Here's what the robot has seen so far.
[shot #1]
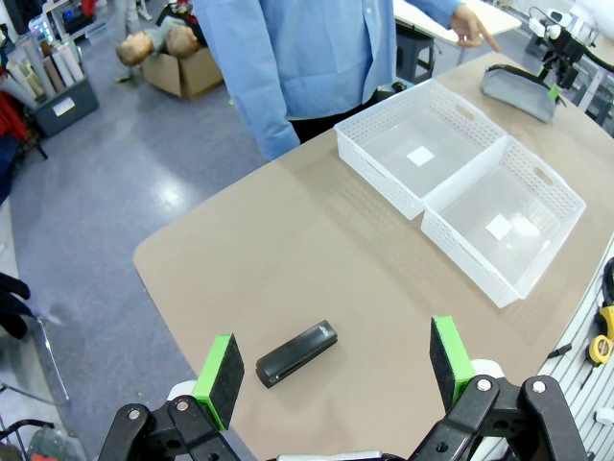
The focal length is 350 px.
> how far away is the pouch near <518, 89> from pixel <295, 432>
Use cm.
about 91.2 centimeters
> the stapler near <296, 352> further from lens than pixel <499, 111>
no
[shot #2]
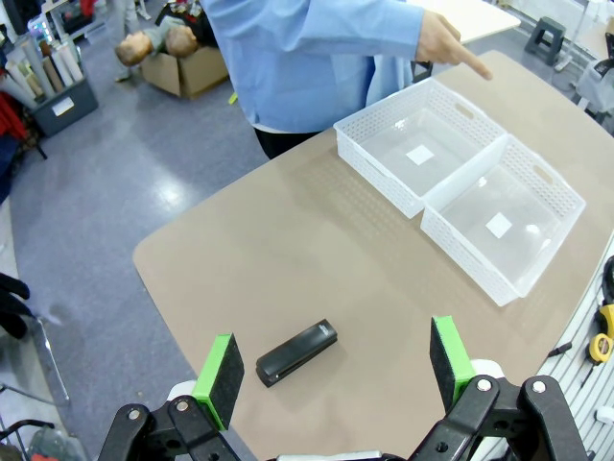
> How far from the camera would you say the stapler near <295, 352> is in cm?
about 43.3 centimeters
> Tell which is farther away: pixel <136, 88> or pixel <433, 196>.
pixel <136, 88>
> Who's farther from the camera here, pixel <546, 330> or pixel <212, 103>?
pixel <212, 103>
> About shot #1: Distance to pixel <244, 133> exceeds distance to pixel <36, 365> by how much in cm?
about 76.7 centimeters
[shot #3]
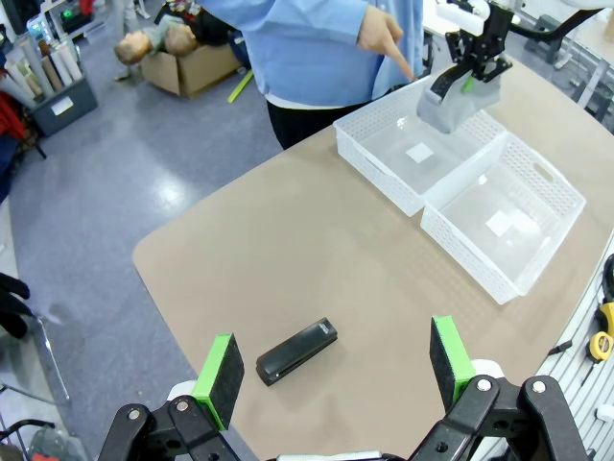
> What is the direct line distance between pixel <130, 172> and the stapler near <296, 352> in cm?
about 185.1 centimeters
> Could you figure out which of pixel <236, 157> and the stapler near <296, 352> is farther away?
pixel <236, 157>
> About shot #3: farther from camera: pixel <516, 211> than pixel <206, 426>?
yes
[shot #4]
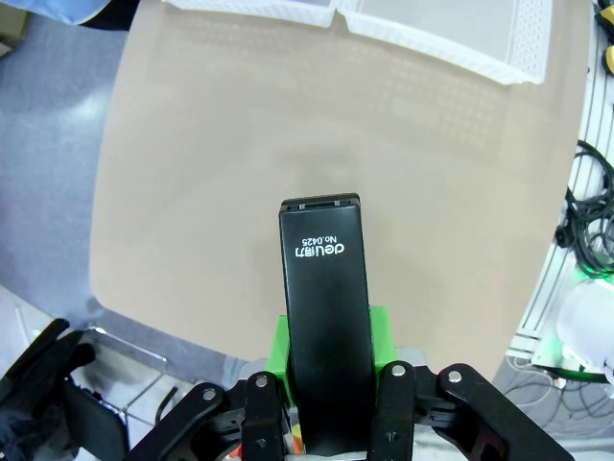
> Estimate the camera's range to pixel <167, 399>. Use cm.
about 143.2 centimeters
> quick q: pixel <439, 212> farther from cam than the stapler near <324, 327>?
yes
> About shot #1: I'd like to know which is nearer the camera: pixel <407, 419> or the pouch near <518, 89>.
pixel <407, 419>
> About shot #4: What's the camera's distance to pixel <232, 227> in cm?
about 40.4 centimeters
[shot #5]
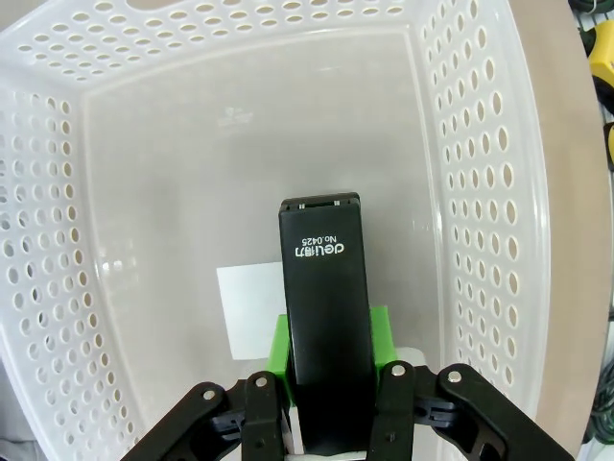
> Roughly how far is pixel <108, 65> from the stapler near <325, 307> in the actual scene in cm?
about 15.7 centimeters
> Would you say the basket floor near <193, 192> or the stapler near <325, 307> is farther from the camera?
the basket floor
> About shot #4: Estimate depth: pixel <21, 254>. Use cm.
about 152.8 centimeters
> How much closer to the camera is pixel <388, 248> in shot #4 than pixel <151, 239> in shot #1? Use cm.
18.1 centimeters
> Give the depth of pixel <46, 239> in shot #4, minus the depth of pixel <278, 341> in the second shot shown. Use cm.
99.8 centimeters
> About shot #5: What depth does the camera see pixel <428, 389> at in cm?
about 9.8 centimeters
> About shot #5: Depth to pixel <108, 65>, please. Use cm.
about 14.2 centimeters
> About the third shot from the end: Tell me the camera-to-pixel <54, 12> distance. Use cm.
about 235.5 centimeters
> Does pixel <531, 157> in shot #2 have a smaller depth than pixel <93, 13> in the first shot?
yes
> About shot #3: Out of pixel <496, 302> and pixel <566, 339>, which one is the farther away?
pixel <566, 339>
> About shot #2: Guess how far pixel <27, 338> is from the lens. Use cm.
about 129.5 centimeters
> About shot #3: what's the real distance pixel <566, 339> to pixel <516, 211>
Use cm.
about 31.3 centimeters
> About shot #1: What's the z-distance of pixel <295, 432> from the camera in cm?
about 41.8 centimeters
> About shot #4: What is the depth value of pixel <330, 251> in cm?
about 11.5 centimeters
